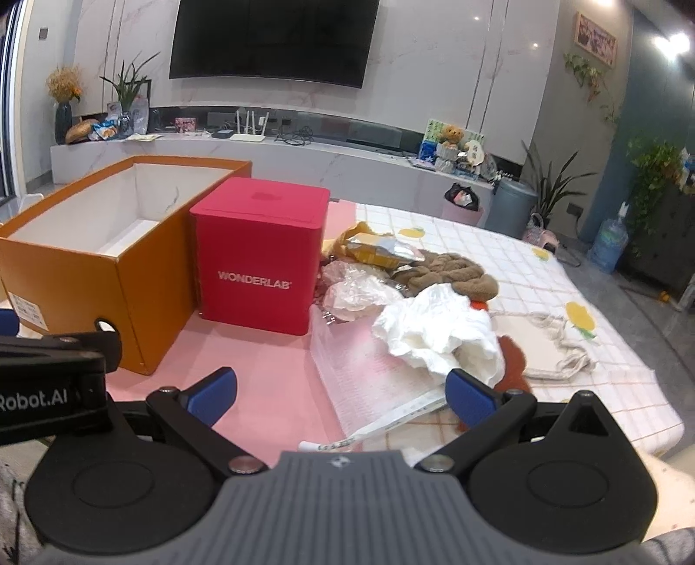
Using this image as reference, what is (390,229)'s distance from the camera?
1.879 ft

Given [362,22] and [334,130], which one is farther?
[334,130]

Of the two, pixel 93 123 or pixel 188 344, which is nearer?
pixel 188 344

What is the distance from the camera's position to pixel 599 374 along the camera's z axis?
0.327m

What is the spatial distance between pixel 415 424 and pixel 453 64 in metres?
1.978

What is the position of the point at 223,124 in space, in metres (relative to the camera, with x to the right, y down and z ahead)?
(-0.726, -1.011, 1.702)

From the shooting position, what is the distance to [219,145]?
1.559 m

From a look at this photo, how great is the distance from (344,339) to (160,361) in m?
0.165

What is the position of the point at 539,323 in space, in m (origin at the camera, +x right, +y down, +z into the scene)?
(0.270, 0.043, 0.389)

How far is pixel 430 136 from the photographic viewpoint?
173.0 centimetres

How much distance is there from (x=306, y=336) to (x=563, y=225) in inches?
98.52

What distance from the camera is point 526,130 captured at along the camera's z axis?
5.486 ft

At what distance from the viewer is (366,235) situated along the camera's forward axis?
356 mm

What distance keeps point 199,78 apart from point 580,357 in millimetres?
2164

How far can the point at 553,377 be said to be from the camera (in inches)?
12.11

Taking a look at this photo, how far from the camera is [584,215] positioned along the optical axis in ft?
6.483

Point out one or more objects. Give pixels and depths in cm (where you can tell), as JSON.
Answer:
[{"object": "beige drawstring bag", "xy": [547, 348], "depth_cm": 35.4}, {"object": "clear plastic sleeve", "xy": [369, 378]}, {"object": "yellow packet", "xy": [378, 250], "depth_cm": 34.6}, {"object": "crumpled white cloth", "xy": [439, 339], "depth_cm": 23.1}, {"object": "checked tablecloth", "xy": [521, 261], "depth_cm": 57.4}]

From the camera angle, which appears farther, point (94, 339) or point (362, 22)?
point (362, 22)
